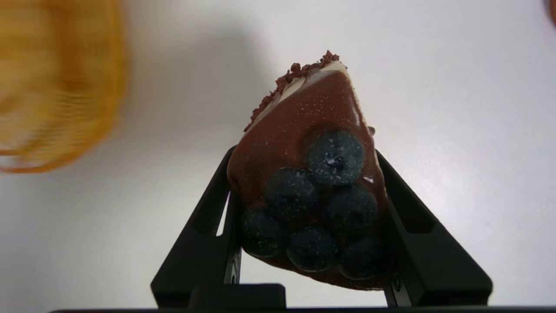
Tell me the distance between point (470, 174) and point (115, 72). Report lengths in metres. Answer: 0.257 metres
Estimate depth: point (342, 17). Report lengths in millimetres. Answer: 183 millimetres
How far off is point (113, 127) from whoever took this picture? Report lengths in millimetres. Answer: 204 millimetres
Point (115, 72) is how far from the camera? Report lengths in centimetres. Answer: 18.2 centimetres
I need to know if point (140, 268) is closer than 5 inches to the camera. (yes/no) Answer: No
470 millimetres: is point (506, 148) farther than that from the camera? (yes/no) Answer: No
